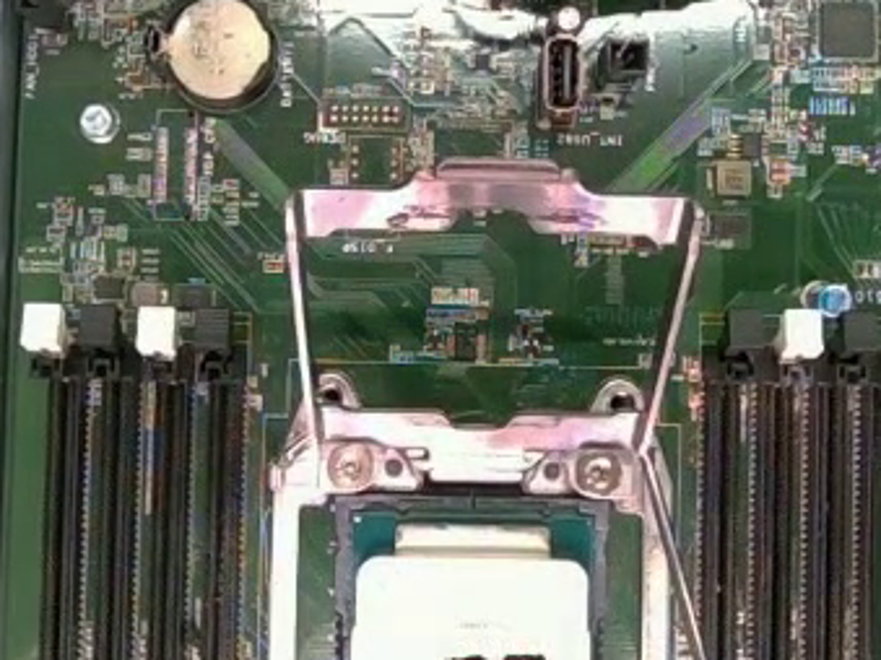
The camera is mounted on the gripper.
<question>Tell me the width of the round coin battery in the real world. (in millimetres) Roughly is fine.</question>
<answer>20</answer>
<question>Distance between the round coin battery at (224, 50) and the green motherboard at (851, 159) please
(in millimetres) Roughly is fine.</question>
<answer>124</answer>
